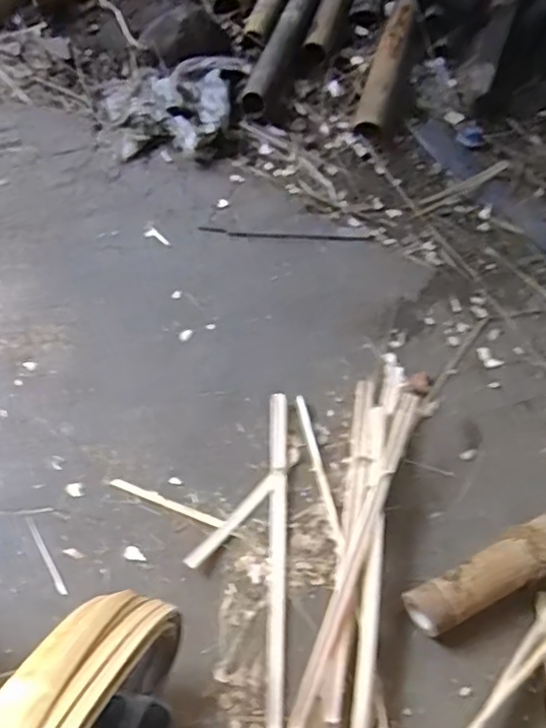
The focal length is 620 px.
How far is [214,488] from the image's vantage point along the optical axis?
108.2 cm

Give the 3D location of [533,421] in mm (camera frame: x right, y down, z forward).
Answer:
(476, 119, 1217)

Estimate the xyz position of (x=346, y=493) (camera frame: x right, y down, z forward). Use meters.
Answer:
(0.128, 0.234, 1.092)

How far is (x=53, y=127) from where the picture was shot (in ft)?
4.89

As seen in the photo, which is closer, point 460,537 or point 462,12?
point 460,537

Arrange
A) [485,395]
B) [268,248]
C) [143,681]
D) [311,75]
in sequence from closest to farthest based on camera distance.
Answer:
1. [143,681]
2. [485,395]
3. [268,248]
4. [311,75]

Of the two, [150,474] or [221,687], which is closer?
[221,687]

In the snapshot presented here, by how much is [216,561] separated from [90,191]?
2.832 ft

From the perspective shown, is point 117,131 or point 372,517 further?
point 117,131

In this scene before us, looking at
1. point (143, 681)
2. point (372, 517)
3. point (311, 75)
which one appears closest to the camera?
point (143, 681)

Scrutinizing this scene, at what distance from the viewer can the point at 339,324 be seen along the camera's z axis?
4.209 feet

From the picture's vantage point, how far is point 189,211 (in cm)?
138.3

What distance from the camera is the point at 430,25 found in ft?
5.61

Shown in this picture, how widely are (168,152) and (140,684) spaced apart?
111.7cm

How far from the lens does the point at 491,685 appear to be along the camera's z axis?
95.6cm

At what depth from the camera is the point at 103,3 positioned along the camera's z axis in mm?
1636

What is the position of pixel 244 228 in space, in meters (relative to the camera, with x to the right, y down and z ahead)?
(-0.070, -0.274, 1.392)

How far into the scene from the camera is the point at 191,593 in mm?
985

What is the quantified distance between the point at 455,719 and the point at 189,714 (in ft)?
1.39

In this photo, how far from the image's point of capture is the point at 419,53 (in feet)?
5.52

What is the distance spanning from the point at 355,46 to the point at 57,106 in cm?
72.2

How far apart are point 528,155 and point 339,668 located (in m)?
1.22

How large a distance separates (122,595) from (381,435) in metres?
0.58
